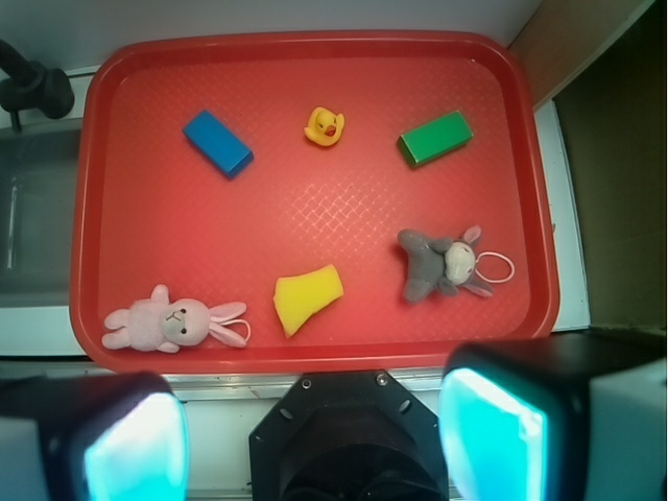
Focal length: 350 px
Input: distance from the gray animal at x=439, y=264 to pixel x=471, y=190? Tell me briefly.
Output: I'd say 7.8 centimeters.
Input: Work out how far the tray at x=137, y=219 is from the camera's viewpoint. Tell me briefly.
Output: 29.5 centimeters from the camera.
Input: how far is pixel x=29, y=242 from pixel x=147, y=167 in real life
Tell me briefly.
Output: I get 13.4 centimeters.
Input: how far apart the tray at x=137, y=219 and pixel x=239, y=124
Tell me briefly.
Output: The distance is about 12.3 centimeters.
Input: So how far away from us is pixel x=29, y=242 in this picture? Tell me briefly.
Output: 30.0 centimeters, roughly.
